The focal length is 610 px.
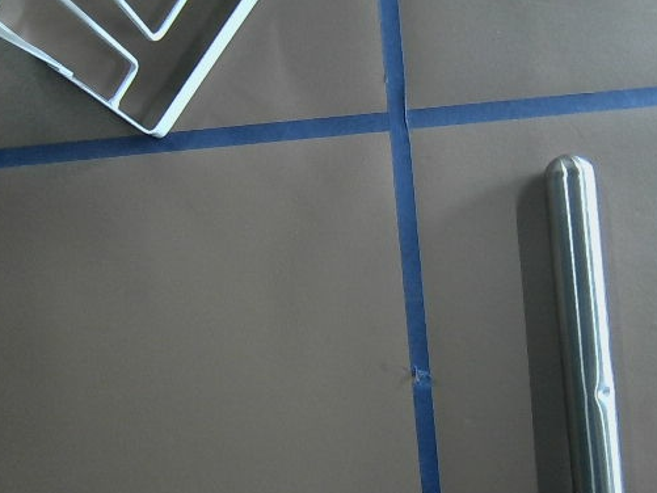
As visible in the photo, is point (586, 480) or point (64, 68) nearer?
point (586, 480)

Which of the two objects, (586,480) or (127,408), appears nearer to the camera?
(586,480)

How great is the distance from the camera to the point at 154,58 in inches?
12.66

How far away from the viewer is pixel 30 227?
1.073ft

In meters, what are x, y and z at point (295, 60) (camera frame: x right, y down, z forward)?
(-0.017, -0.095, 0.319)

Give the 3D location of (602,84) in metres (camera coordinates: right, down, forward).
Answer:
(0.141, -0.083, 0.310)

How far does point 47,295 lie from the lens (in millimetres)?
327

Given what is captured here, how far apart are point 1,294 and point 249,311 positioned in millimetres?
130

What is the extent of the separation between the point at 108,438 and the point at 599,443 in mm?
254

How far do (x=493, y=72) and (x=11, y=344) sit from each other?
0.948 ft

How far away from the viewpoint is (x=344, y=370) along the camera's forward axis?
319 mm

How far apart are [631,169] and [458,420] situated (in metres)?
0.159

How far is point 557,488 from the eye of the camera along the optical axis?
0.313 m

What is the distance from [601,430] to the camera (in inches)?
11.49

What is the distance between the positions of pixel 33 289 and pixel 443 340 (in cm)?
21.7

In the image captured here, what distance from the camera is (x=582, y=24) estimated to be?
31.1 centimetres

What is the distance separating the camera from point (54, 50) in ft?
1.065

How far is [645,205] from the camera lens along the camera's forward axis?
0.310 metres

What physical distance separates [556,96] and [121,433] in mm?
288

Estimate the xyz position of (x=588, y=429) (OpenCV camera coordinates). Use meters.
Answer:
(0.129, 0.091, 0.293)
